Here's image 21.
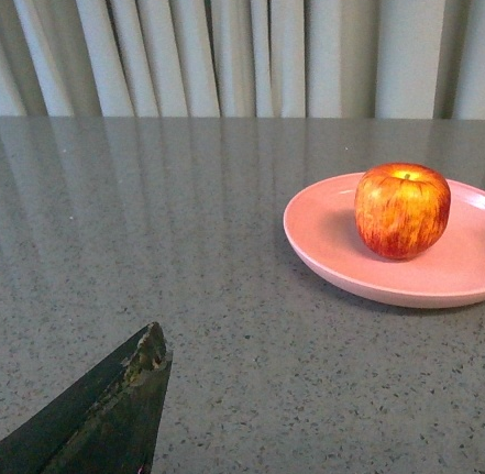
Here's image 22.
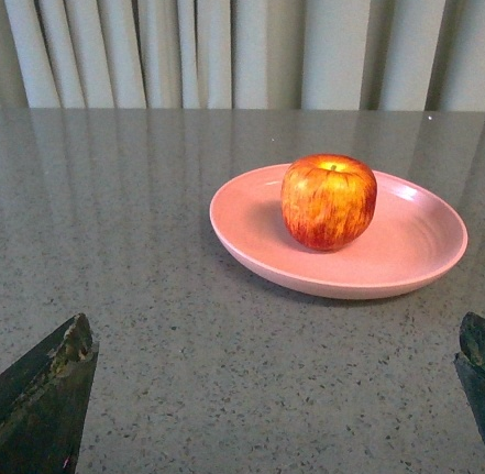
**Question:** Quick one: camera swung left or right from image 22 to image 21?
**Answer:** left

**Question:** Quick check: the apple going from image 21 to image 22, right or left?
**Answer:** left

